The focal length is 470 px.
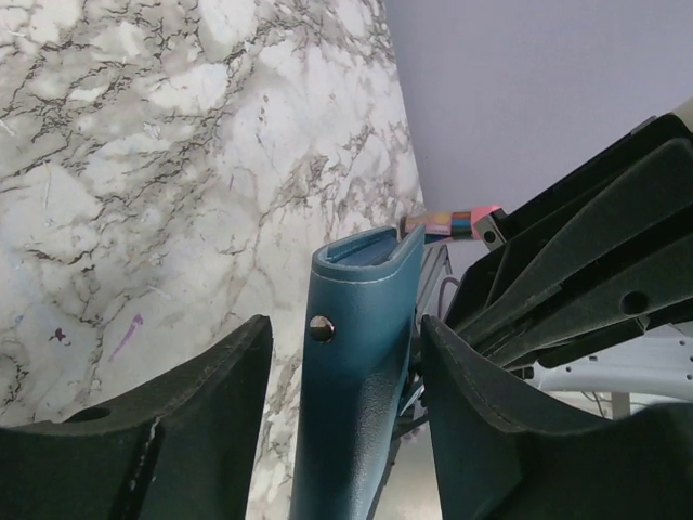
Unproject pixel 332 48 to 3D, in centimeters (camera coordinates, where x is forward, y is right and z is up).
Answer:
(47.2, -1.3, 21.2)

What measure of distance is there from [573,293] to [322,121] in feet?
1.065

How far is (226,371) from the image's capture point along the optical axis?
0.319ft

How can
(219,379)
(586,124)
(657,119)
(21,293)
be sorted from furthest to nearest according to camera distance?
1. (586,124)
2. (21,293)
3. (657,119)
4. (219,379)

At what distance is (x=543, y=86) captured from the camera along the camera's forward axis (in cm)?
63.4

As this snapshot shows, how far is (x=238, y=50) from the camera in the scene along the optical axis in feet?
1.071

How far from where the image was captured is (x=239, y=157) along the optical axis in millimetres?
319

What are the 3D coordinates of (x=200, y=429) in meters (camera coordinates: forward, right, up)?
(0.081, -0.025, -0.029)

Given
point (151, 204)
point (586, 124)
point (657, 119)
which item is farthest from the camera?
point (586, 124)

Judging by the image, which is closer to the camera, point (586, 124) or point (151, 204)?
point (151, 204)

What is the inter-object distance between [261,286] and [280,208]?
6.6 centimetres

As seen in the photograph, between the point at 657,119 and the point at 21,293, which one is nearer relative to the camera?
the point at 657,119

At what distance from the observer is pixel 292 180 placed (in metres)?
0.380

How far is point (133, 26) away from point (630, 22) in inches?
23.25

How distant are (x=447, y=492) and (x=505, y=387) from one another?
2.7cm

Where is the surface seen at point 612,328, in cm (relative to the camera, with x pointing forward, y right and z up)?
(18.7, 11.0, -2.8)

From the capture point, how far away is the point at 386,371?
4.95 inches

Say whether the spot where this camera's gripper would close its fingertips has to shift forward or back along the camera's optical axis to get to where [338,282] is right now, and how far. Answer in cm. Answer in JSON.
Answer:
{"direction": "back", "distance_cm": 3.7}

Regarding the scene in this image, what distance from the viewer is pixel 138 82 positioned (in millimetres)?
246

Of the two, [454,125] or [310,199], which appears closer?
[310,199]

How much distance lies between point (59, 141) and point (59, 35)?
47 millimetres

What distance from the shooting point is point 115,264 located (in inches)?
8.86

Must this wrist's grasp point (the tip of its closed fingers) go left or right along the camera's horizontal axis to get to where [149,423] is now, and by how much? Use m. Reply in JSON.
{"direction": "left", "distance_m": 0.028}

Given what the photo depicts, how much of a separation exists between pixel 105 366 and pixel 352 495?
0.467 feet

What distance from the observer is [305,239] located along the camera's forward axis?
39.2 cm

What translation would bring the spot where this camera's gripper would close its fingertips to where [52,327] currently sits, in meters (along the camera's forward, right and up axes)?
(0.047, -0.120, -0.007)

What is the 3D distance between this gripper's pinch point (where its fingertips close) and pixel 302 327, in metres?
0.231
